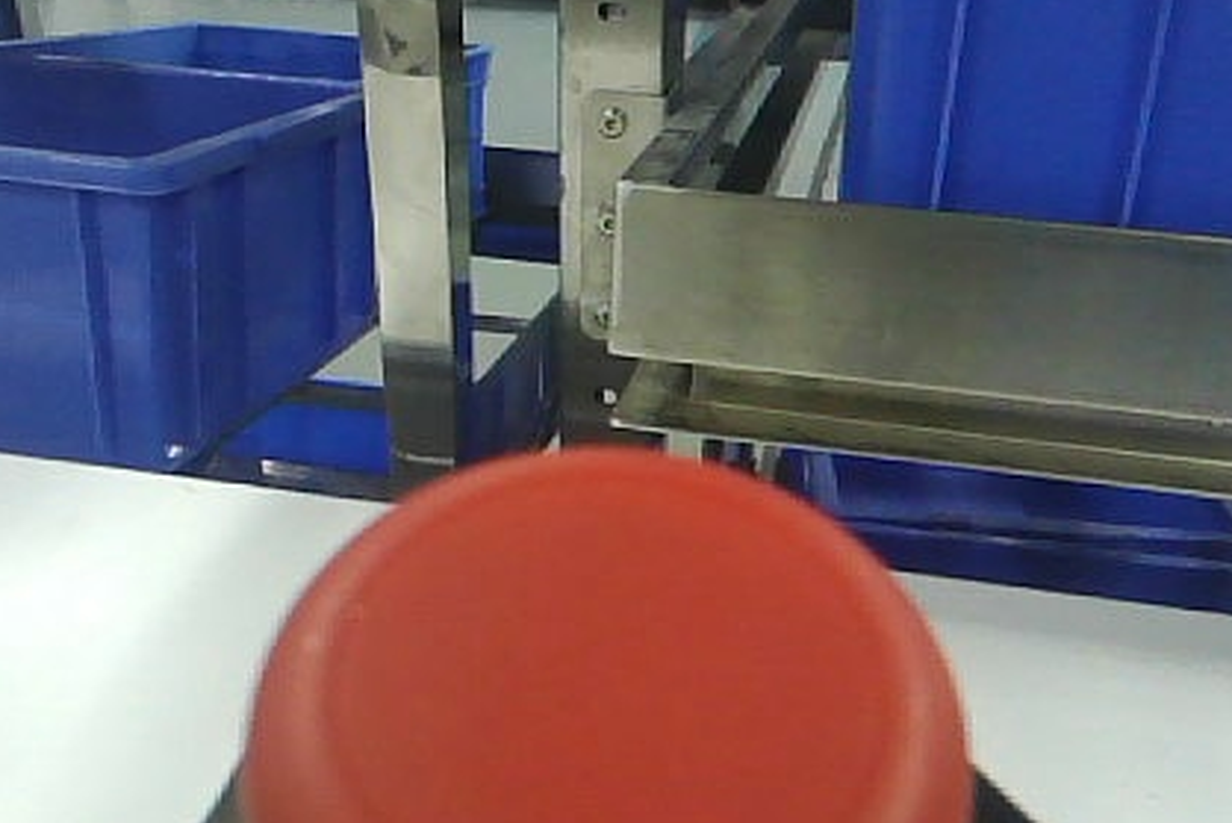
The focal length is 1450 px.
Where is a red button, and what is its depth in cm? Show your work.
Position in the image: (608, 771)
Opposite edges: (246, 772), (968, 772)
Size in the image = 968 - 246 = 722 px
Actual size ~ 3.7 cm
Distance = focal length * actual size / size in the image = 1450 * 3.7 / 722 = 7.4 cm
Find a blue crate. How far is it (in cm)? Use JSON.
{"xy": [45, 255], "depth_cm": 73.6}
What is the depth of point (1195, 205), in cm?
52.5
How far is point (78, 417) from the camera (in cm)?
77.3
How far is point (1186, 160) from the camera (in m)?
0.518
